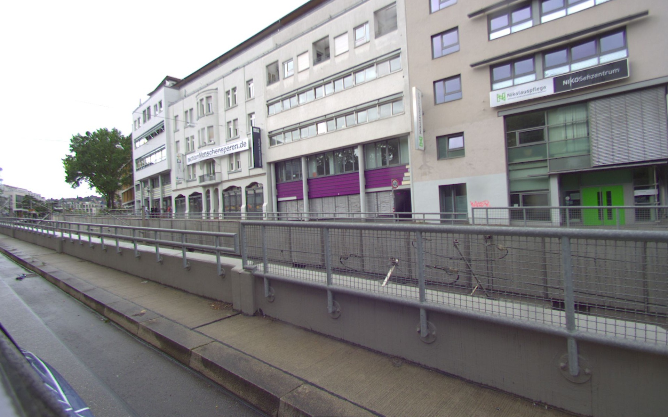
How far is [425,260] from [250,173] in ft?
92.1

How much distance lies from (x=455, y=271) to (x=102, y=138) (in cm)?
7929

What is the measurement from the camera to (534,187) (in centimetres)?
2009

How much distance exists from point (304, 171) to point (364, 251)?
1969 centimetres

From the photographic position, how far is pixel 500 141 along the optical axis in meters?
20.7

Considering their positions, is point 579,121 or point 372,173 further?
point 372,173

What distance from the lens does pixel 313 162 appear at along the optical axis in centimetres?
3218

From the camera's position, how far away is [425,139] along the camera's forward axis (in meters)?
23.6

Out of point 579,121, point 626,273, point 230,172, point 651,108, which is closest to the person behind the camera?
point 626,273

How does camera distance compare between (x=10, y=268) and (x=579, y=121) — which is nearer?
(x=10, y=268)

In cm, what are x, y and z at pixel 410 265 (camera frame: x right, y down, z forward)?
(276, 191, 1173)

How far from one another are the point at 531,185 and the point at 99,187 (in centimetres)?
7590

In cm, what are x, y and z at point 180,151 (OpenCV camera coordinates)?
(-1976, -718, 4611)

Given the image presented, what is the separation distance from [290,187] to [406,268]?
2286 cm

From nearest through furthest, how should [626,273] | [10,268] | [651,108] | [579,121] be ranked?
[626,273] → [10,268] → [651,108] → [579,121]

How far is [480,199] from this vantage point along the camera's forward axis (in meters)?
21.5

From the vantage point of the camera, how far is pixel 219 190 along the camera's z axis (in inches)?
1575

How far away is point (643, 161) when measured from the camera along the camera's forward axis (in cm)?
1709

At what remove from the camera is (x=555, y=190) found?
762 inches

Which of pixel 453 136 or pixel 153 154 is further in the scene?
pixel 153 154

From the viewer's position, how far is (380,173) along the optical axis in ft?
88.3

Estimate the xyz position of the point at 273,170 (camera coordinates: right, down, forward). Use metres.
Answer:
(-5.48, -3.58, 34.64)

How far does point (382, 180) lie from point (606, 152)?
13534 mm
